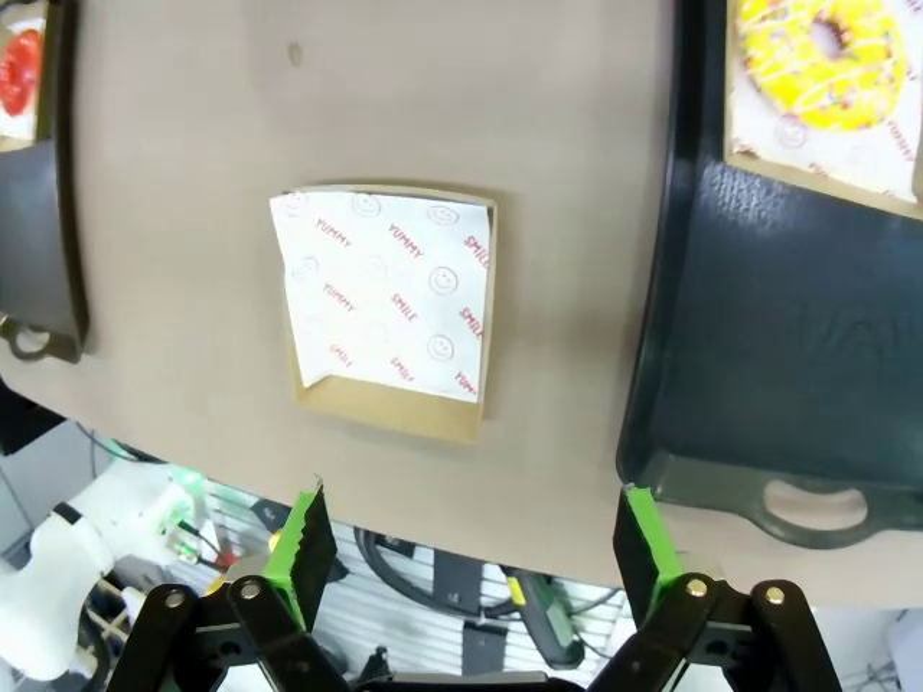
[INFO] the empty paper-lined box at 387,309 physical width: 0.13 meters
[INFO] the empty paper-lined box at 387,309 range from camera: 0.33 meters
